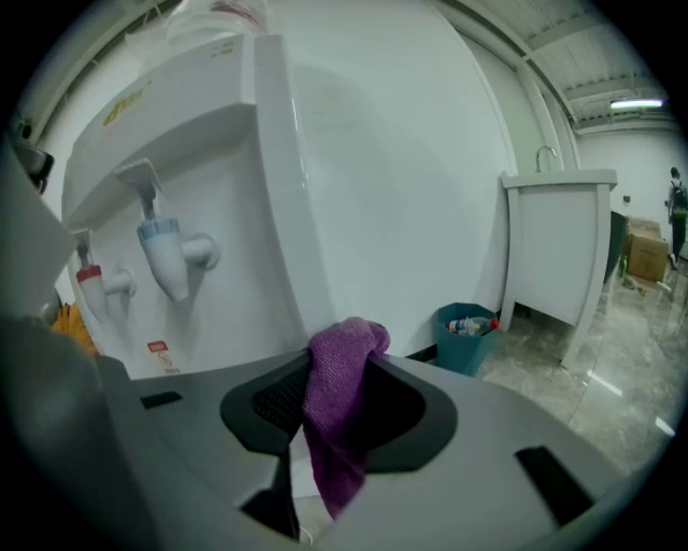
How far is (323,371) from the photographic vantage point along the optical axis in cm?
8.4

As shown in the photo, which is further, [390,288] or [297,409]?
[390,288]

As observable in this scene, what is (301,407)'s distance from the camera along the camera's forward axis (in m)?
0.090

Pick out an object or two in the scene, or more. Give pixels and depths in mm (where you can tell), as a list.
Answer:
- purple cloth [342,419]: 86 mm
- blue waste bin [466,334]
- white sink cabinet [558,248]
- white water dispenser [239,194]

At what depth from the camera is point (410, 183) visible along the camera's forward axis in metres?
0.467

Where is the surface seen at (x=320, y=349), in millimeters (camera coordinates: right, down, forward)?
(-14, 46, 93)

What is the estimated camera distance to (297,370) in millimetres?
79

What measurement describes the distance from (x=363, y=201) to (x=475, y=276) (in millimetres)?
590

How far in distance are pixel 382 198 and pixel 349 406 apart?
0.502 m

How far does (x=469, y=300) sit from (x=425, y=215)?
17.79 inches

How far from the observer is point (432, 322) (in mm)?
606

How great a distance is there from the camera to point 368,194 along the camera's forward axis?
0.451 m

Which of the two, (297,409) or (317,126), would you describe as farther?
(317,126)

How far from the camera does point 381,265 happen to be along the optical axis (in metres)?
0.503

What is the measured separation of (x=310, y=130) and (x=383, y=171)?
251 millimetres

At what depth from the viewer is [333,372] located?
84mm

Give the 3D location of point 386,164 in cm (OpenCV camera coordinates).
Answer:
(13.0, -34.1, 43.9)
